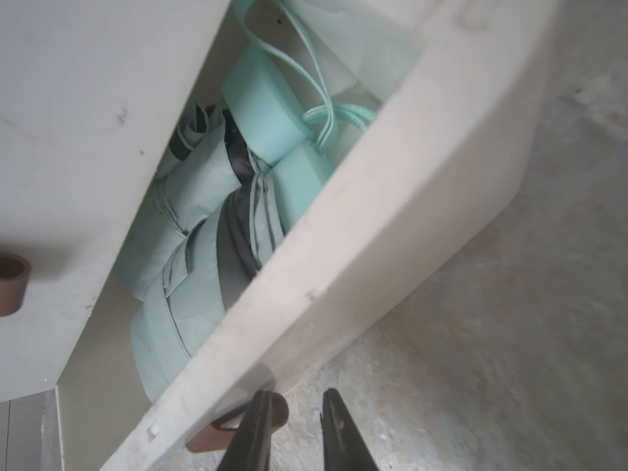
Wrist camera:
Say whether the surface at <576, 165> sits closer to the lens than the surface at <66, 380> does.
yes
Give the range difference of the surface at <91, 288> relative to the surface at <579, 77>.
about 36 mm
Estimate depth: the surface at <469, 375>.
about 100 mm
